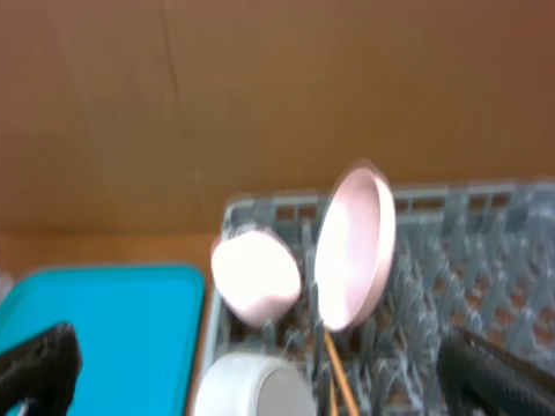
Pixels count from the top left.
Does the gap between the lens and the surface at (212, 324) exceed 30 in? (Y/N)
Answer:
N
Does the gap between the lens and the surface at (87, 140) exceed 43 in? (Y/N)
Answer:
N
Does the gap between the lens and the surface at (119, 79) exceed 10 in? (Y/N)
Answer:
Y
Does the gap between the lens and the surface at (338, 398) exceed 8 in? (Y/N)
Answer:
Y
Does the gap between the lens and the surface at (355, 62) exceed 40 in? (Y/N)
Answer:
N
Does the gap between the lens and the surface at (434, 370) exceed 34 in? (Y/N)
Answer:
N
